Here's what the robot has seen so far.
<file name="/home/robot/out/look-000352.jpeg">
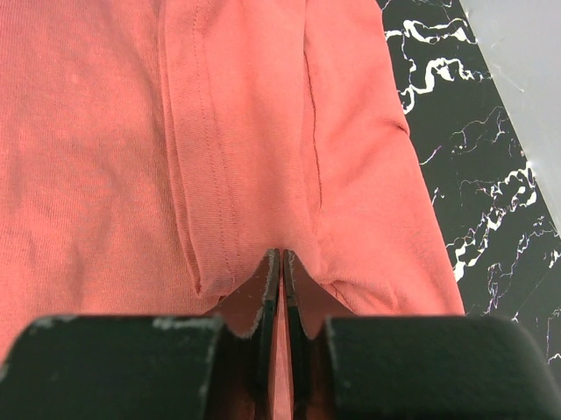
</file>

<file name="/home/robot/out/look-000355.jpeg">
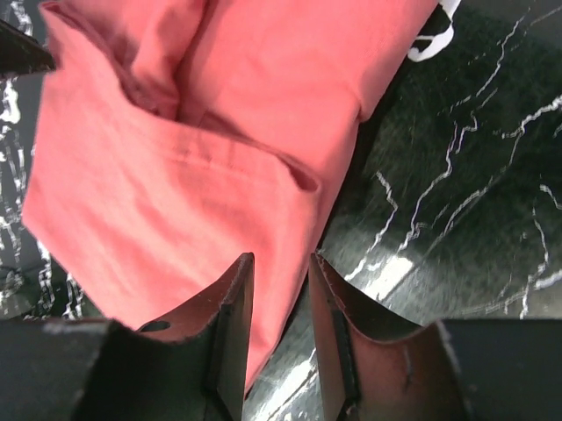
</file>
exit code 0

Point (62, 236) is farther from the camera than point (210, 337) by 229 mm.
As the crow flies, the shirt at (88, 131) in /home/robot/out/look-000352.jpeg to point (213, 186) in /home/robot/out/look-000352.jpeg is 56 mm.
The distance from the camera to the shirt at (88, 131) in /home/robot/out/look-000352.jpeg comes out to 143 mm.
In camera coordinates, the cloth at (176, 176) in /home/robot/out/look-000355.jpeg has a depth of 203 mm.
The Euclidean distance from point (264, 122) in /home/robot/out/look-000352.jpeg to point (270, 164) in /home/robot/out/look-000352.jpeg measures 21 mm.
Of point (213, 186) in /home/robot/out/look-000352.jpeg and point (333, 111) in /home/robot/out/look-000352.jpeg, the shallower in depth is point (213, 186) in /home/robot/out/look-000352.jpeg.
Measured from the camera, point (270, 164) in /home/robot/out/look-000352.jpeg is 163 mm away.
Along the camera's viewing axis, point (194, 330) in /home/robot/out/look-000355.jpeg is 68 mm out.
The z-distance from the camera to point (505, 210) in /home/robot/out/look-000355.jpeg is 152 mm.
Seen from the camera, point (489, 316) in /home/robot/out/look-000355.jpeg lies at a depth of 166 mm.
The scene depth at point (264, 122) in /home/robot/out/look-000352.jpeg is 166 mm.
